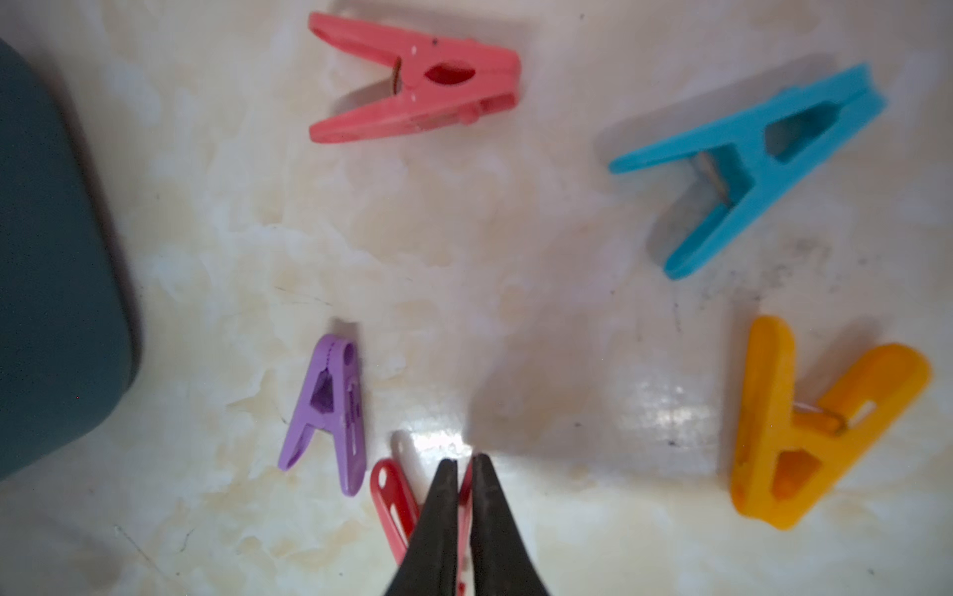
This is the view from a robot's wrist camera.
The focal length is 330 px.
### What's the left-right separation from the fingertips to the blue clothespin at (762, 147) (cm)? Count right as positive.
6.2

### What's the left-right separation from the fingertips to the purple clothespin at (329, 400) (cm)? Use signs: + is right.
-4.6

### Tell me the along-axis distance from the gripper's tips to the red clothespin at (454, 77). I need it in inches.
1.3

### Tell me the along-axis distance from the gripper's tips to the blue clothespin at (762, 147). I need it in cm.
1.3

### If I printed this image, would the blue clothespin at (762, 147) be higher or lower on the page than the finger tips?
higher

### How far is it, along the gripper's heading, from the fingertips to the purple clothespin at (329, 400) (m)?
0.021

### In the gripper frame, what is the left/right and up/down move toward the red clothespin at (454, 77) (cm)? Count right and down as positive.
(-0.4, -9.5)

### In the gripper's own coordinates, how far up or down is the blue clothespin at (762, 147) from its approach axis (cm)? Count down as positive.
-8.2

